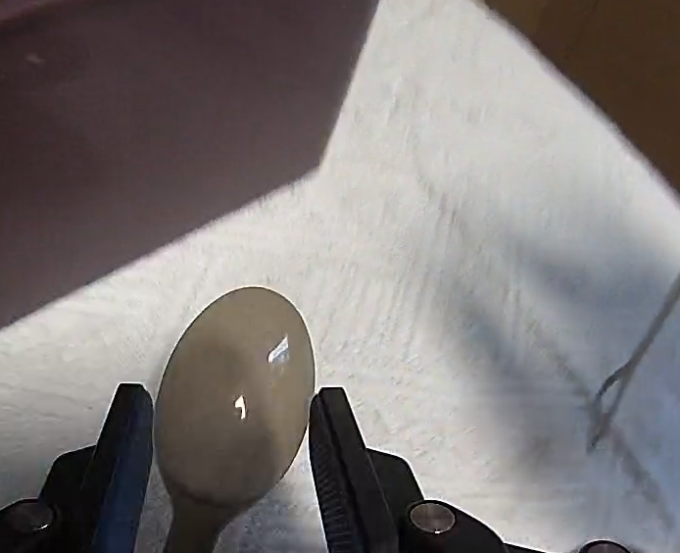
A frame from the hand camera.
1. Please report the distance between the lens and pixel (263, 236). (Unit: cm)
21.5cm
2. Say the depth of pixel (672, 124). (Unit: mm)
701mm
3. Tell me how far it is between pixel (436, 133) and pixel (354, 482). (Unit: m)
0.194m
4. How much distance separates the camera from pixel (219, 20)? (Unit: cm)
12.6cm
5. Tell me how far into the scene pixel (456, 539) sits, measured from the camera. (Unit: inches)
3.3in
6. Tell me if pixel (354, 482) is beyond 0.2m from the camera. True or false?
false
